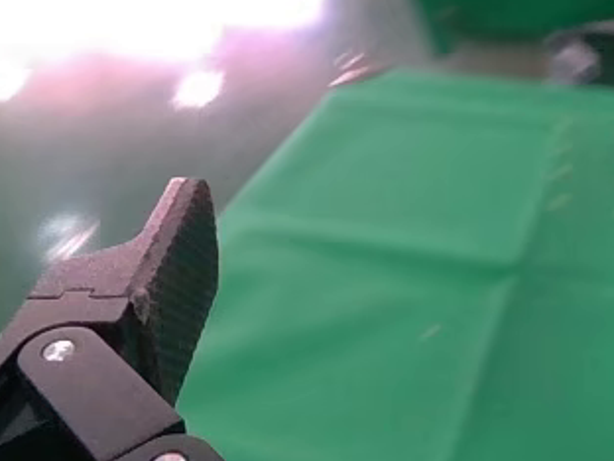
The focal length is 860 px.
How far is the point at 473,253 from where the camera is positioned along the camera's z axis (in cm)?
74.4

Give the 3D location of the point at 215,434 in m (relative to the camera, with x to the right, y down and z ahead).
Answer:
(-0.060, 0.139, 0.620)

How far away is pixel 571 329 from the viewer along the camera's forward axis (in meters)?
0.664

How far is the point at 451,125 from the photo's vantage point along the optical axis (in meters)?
0.906

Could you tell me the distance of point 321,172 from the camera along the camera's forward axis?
2.787 feet

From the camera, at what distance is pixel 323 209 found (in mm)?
802

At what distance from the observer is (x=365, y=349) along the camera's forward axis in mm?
668

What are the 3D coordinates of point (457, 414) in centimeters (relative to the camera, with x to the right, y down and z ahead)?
(10.9, 13.1, 61.4)

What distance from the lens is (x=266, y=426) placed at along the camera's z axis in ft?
2.034

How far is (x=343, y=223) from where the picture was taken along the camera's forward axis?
78.7 centimetres

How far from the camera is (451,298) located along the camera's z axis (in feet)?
2.307

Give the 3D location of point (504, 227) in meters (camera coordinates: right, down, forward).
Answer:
(0.181, -0.003, 0.769)

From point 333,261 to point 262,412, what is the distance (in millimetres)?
164
